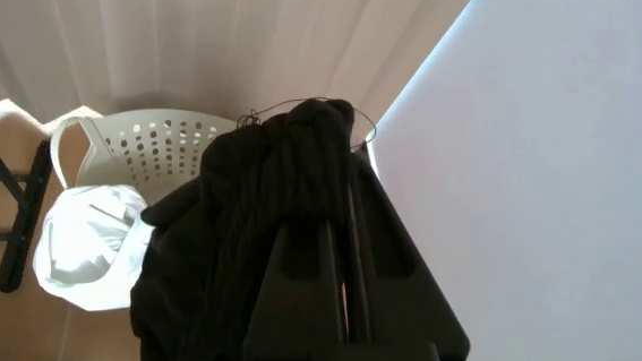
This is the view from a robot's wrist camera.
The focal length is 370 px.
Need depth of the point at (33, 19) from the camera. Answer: The point at (33, 19) sits about 31.1 inches away.
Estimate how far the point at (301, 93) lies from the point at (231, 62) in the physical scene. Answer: It comes to 8.8 inches.
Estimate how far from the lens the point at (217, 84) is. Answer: 39.5 inches from the camera.
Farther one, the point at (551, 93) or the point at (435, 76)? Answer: The point at (435, 76) sits farther back.
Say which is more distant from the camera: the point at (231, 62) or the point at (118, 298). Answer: That's the point at (231, 62).
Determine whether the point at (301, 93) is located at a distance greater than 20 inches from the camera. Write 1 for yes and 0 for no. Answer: 1
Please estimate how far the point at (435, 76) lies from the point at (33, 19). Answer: It's about 37.8 inches.
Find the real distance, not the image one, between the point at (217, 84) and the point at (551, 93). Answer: approx 30.6 inches
